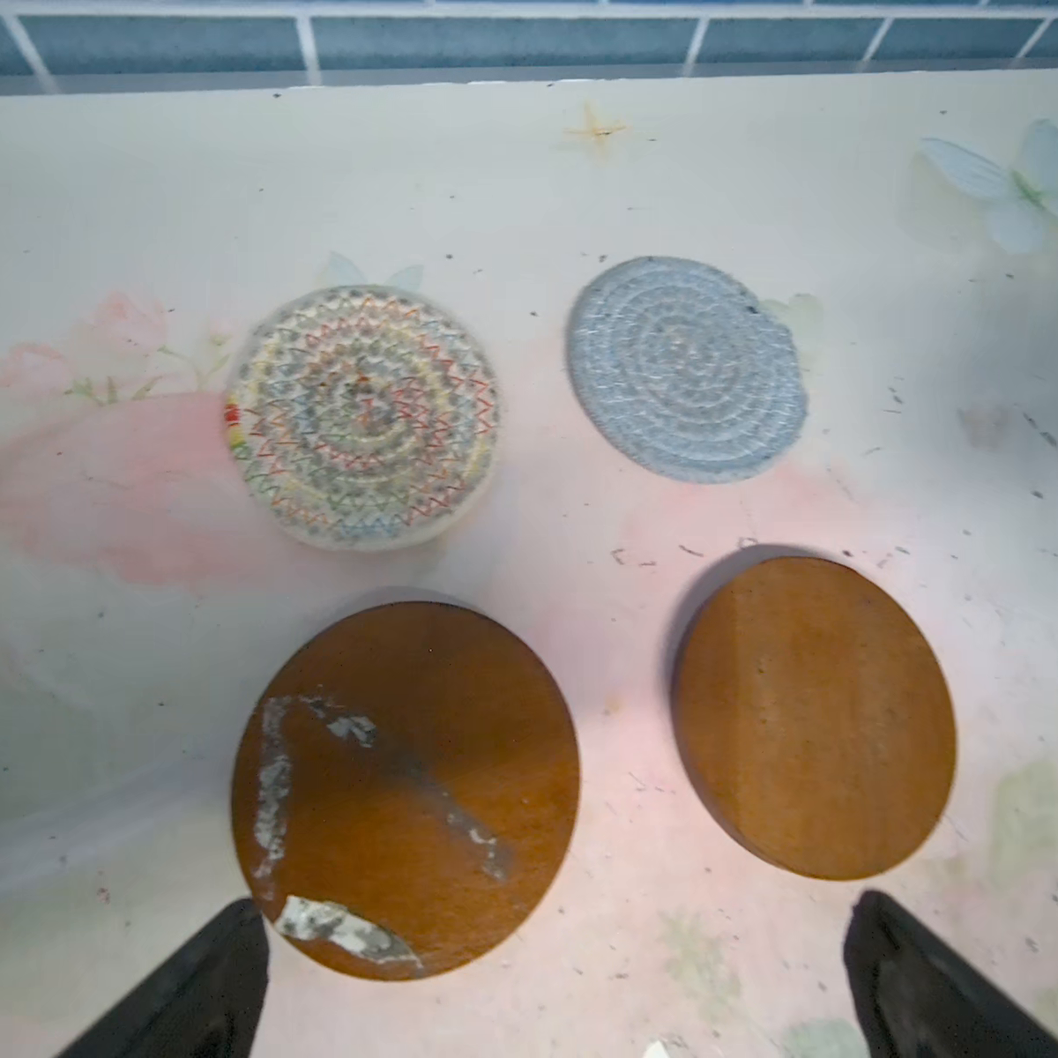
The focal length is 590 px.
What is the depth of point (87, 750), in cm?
18.4
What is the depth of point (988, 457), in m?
0.28
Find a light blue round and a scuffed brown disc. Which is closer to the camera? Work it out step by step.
Light blue round: at (685, 365), depth ≈ 26.1 cm
Scuffed brown disc: at (414, 813), depth ≈ 18.9 cm
Compare the depths: 18.9 < 26.1
Closer to the camera: scuffed brown disc
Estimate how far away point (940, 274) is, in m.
0.31
